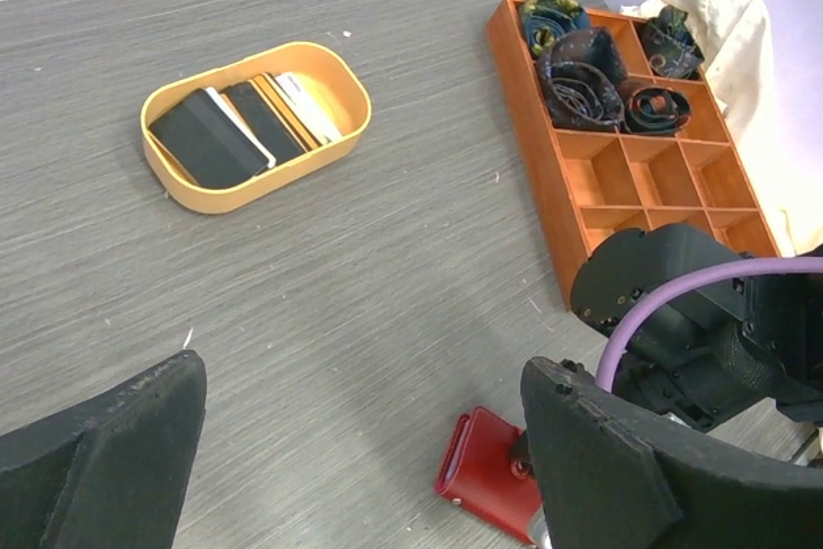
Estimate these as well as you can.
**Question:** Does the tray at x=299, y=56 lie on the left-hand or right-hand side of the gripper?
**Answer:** left

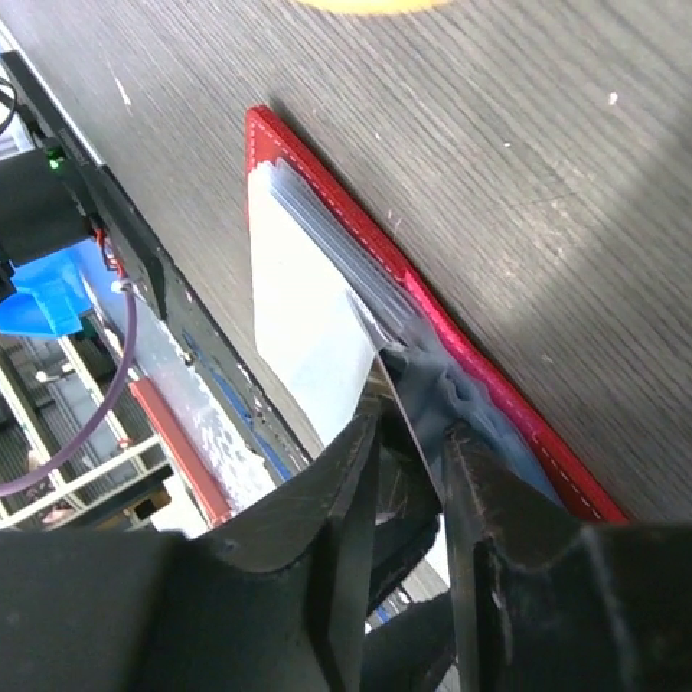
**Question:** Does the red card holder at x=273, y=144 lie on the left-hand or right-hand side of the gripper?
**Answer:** left

